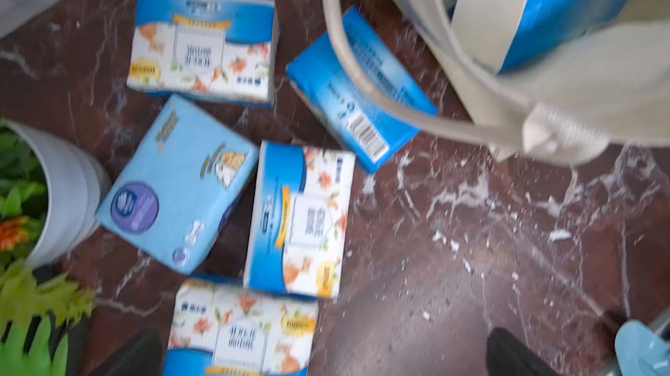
Query: Sorting the blue barcode pack at (362, 126) and the flower-printed pack at (296, 252) by pixel row counted from the top, largest first, which ends up first in the list: the flower-printed pack at (296, 252) or the blue barcode pack at (362, 126)?
Result: The flower-printed pack
Query: Rotate this image 180 degrees: would the blue barcode pack at (362, 126) then appear higher than the flower-printed pack at (296, 252)?
Result: No
